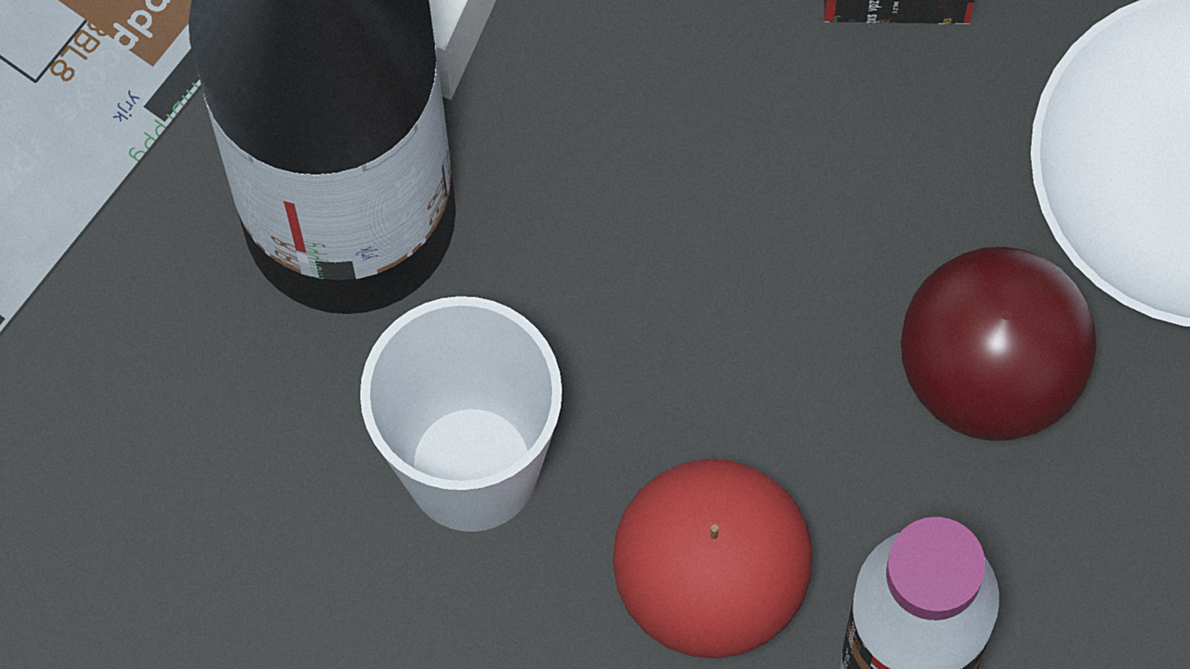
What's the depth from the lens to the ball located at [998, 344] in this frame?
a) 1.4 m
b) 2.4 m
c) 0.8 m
a
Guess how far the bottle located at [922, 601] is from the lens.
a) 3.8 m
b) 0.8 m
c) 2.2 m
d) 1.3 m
d
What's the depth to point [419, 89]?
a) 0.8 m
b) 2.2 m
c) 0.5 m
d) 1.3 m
d
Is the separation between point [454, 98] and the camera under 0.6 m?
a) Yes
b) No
b
